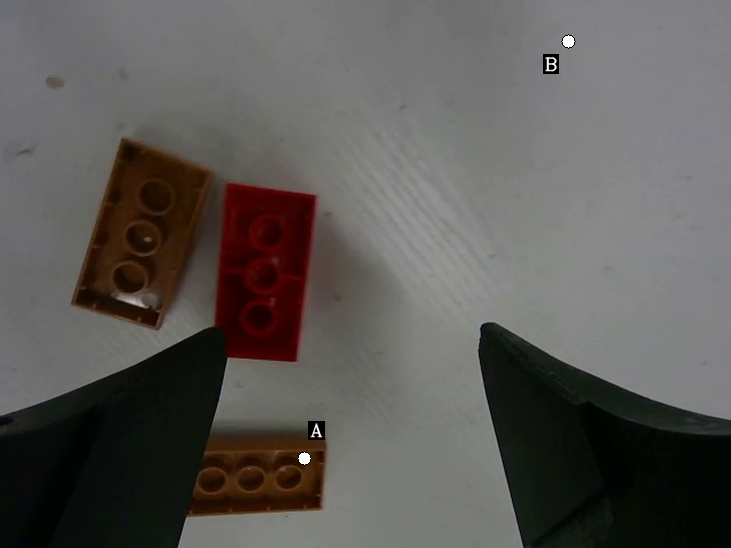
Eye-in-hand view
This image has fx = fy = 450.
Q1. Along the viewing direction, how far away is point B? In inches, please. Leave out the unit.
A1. 7.4

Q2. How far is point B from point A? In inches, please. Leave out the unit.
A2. 8.4

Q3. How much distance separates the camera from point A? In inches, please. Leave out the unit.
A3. 7.8

